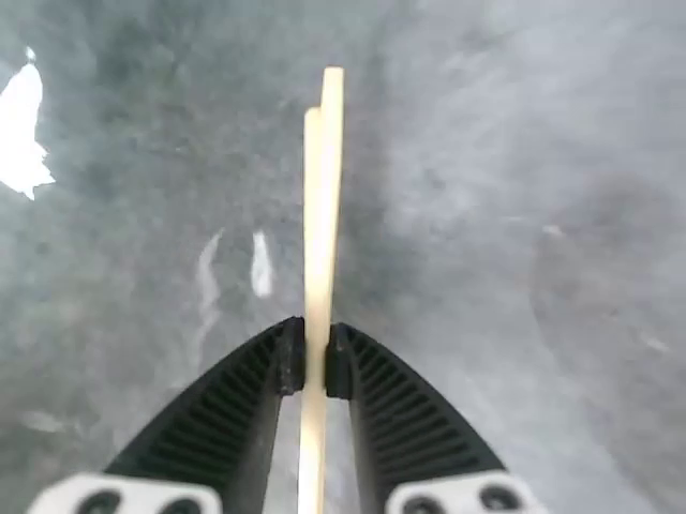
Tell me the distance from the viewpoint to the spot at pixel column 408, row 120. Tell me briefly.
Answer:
Somewhere near 12.2 centimetres.
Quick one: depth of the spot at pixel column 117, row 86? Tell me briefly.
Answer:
Around 11.8 centimetres.
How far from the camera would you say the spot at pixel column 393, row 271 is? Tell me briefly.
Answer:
About 13.7 centimetres.
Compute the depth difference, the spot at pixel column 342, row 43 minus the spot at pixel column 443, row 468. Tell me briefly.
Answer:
The spot at pixel column 342, row 43 is farther by 3.2 centimetres.
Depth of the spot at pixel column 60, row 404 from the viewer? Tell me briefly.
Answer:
It's 14.9 centimetres away.
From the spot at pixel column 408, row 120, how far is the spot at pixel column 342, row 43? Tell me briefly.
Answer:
It's about 2.4 centimetres.
